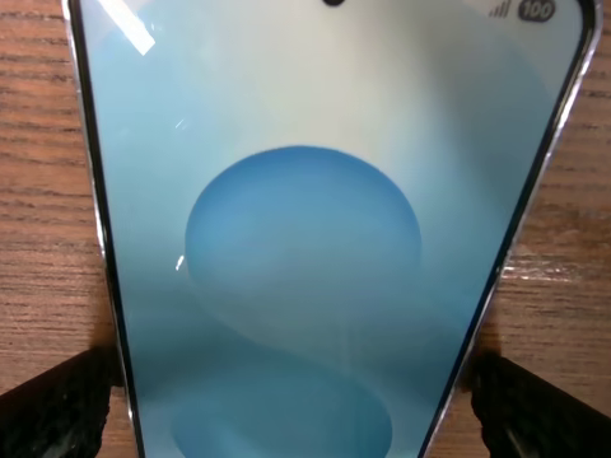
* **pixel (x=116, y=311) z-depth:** 3.1 in.
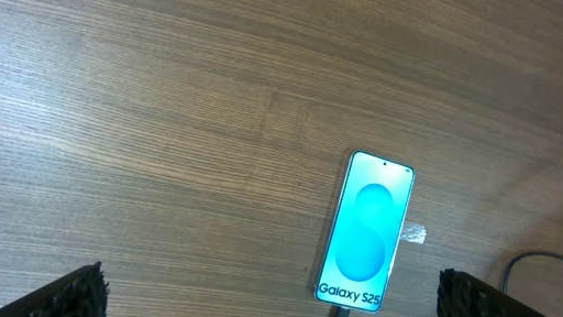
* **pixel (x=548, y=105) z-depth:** 16.2 in.
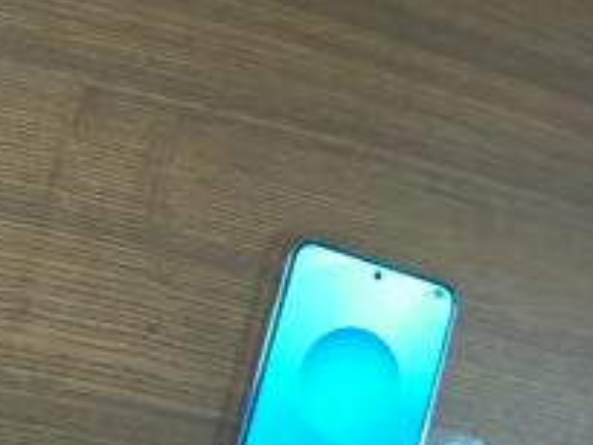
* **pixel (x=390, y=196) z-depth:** 14.8 in.
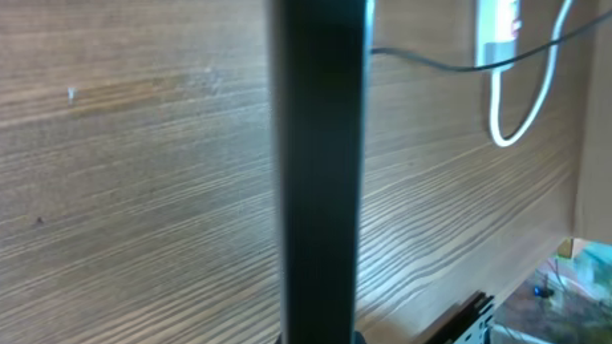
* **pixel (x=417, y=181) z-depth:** 17.9 in.
